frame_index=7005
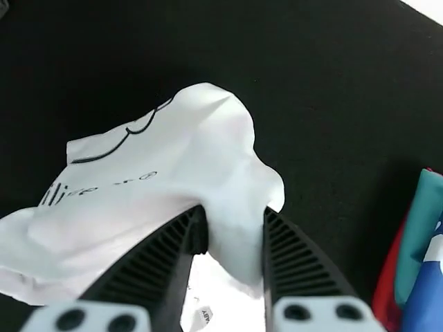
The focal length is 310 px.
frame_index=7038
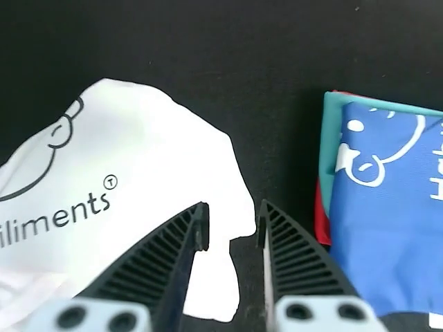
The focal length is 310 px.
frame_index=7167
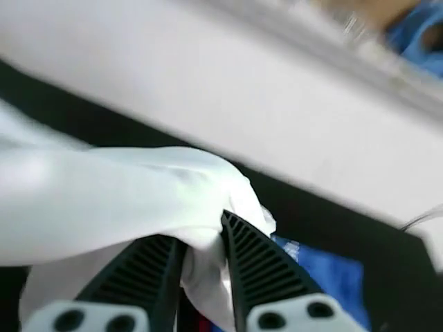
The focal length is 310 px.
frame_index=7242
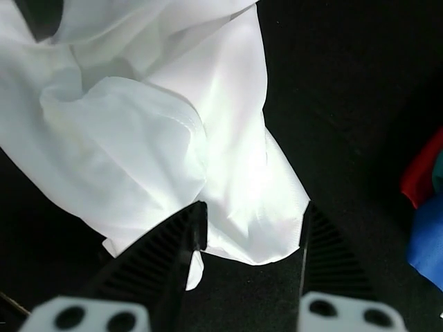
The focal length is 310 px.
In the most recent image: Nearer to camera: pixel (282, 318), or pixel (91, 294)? pixel (91, 294)
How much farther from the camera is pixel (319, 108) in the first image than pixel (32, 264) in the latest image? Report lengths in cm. 7
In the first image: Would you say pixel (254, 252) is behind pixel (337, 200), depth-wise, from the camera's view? no
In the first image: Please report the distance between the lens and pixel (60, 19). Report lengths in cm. 30
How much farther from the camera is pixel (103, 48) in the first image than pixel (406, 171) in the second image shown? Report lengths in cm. 6
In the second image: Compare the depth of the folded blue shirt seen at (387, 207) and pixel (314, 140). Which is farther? pixel (314, 140)
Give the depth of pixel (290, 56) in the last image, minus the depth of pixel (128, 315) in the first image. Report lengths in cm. 17
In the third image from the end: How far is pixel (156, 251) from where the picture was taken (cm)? 10
